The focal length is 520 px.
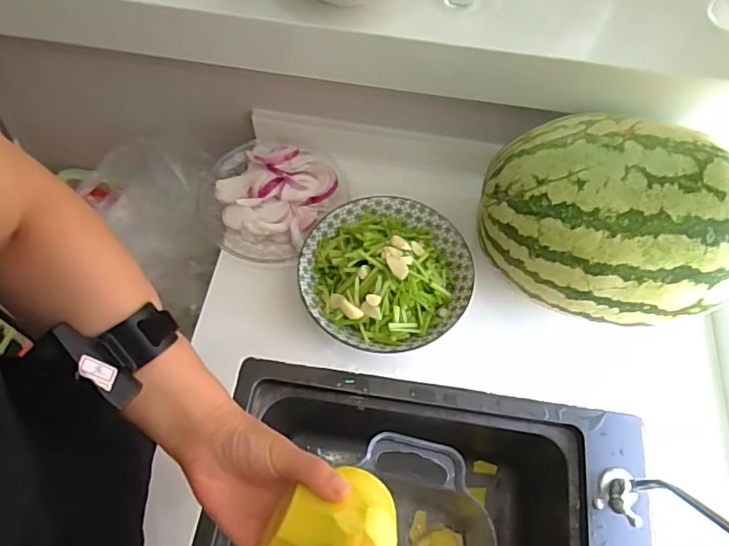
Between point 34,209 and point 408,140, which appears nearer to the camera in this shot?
point 34,209

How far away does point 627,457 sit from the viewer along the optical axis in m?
0.554

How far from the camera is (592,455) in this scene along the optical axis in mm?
561

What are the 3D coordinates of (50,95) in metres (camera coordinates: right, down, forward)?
(-0.454, -0.258, 0.773)

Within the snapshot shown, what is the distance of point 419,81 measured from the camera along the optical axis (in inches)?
22.46

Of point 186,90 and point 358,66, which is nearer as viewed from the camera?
point 358,66

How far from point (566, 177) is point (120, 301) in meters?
0.390

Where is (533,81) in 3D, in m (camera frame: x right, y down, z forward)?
(0.178, -0.201, 0.535)

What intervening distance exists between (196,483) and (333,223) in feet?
1.126

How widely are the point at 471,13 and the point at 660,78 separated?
206 mm

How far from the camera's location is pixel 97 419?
42.4 centimetres

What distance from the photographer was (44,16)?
1.968 feet

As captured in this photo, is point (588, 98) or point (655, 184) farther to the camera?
point (588, 98)

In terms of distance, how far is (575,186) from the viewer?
1.528ft

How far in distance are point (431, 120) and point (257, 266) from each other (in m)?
0.297

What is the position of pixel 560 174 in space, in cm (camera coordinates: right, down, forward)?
(18.3, -9.1, 47.4)

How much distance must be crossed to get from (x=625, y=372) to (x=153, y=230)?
0.693 m

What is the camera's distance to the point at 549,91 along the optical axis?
0.541 m

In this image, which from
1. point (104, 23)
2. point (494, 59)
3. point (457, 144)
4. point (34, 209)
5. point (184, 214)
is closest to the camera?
point (34, 209)

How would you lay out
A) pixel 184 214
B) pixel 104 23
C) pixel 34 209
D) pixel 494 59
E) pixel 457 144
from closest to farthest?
pixel 34 209 → pixel 494 59 → pixel 104 23 → pixel 457 144 → pixel 184 214

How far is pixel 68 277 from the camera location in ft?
1.200

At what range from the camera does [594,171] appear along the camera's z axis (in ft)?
1.525

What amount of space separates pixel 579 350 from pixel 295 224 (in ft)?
1.295
